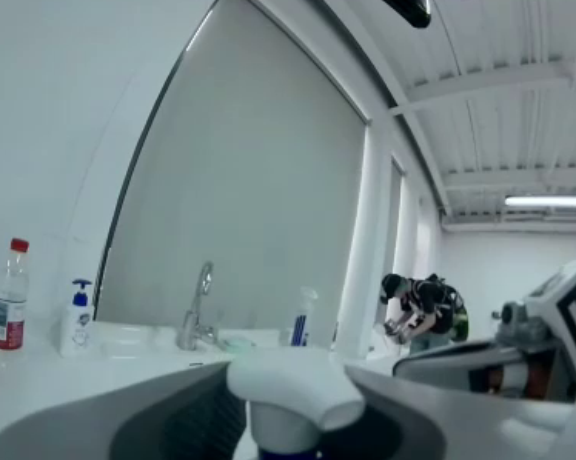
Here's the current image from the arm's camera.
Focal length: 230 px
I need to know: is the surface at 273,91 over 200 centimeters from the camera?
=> No.
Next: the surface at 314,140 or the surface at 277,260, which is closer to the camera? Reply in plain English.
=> Between the surface at 314,140 and the surface at 277,260, the one that comes first in depth is the surface at 277,260.
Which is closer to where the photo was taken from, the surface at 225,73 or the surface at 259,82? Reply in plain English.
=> Depth-wise, of the surface at 225,73 and the surface at 259,82, the nearer is the surface at 225,73.
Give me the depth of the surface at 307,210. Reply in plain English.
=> The surface at 307,210 is at a depth of 133.3 centimeters.
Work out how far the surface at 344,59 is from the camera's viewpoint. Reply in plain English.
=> The surface at 344,59 lies at roughly 142.5 centimeters from the camera.
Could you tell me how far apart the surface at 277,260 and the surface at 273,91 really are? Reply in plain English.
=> The distance from the surface at 277,260 to the surface at 273,91 is 89.6 centimeters.
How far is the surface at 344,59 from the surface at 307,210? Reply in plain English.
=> Between the surface at 344,59 and the surface at 307,210, the distance is 111.7 centimeters.
